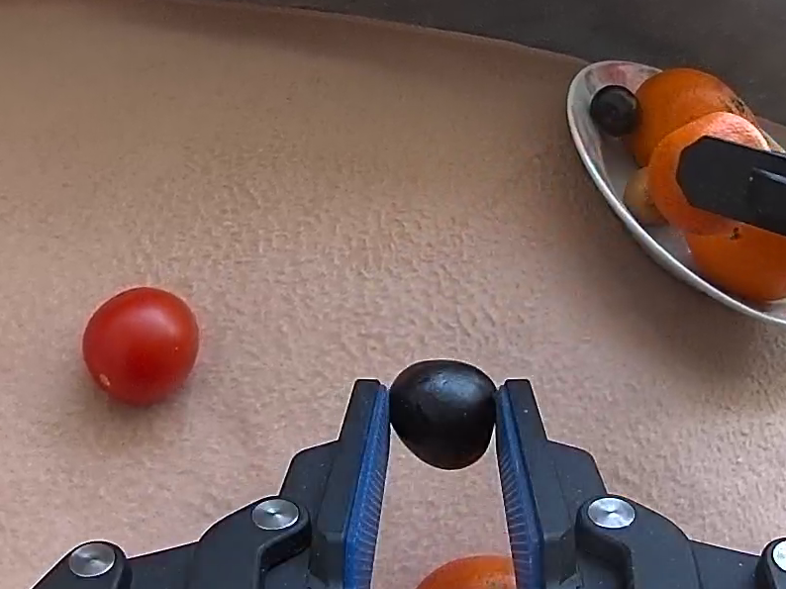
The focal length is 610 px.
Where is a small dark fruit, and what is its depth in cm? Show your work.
Pixel: (441, 403)
Edges: (442, 359), (442, 468)
Size in pixels = 468 - 359 = 109 px
Real size: about 2.2 cm
Distance = focal length * real size / size in pixels = 610 * 2.2 / 109 = 12.3 cm
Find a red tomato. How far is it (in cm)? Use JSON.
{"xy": [144, 341], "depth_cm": 14.0}
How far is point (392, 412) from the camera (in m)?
0.12
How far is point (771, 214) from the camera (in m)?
0.13
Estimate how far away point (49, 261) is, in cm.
16.3
